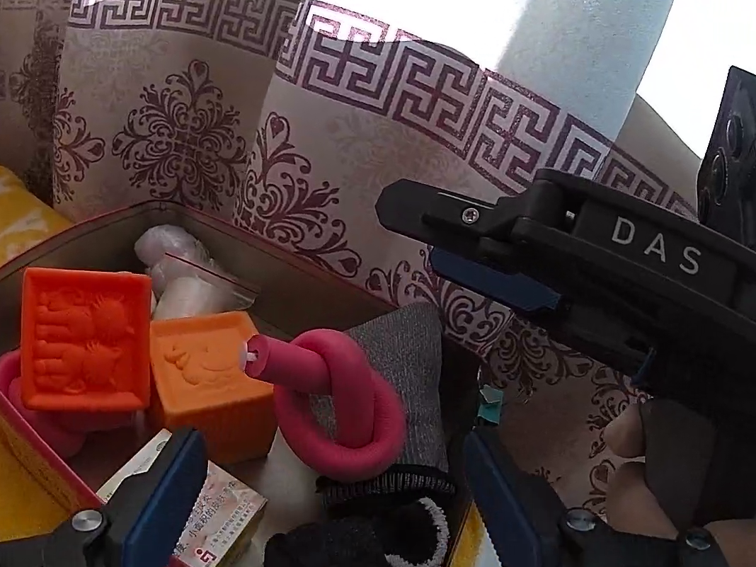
Q: To pick up the knotted pink foam tube at [321, 360], how wide is it across? Report lengths in inches.
A: 1.7
Q: how big is the knotted pink foam tube at [321, 360] lengthwise
Report lengths in inches.
A: 2.5
Q: Report the depth value at the knotted pink foam tube at [321, 360]. Report lengths in inches.
A: 6.6
